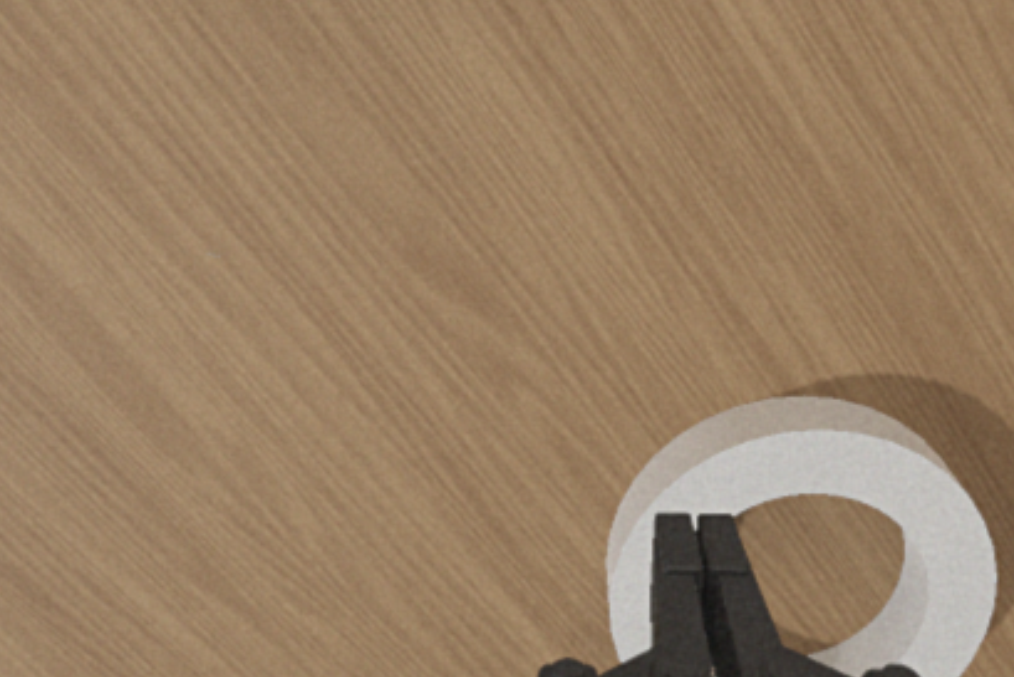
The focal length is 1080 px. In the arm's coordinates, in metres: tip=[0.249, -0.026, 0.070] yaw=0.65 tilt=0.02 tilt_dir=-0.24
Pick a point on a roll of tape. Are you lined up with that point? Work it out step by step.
Roll of tape: at (821, 460)
Spot straight below the gripper: (638, 314)
Gap right in the image ≈ 0.052 m
Gap up in the image ≈ -0.034 m
Image right, in the arm's axes = (cos(yaw), sin(yaw)) = (cos(0.65), sin(0.65)) = (0.796, 0.605)
Image up, in the arm's axes = (-sin(yaw), cos(yaw)) = (-0.605, 0.796)
Move = gap right × image right + gap up × image up = 0.052 × (0.796, 0.605) + (-0.034) × (-0.605, 0.796) = (0.062, 0.004) m
Goal = tip + move = (0.249, -0.026) + (0.062, 0.004) = (0.311, -0.022) m
Distance to move = √(0.062² + 0.004²) = 0.062 m
Lined up (within 0.02 m)? 0.062 ≥ 0.02, so no
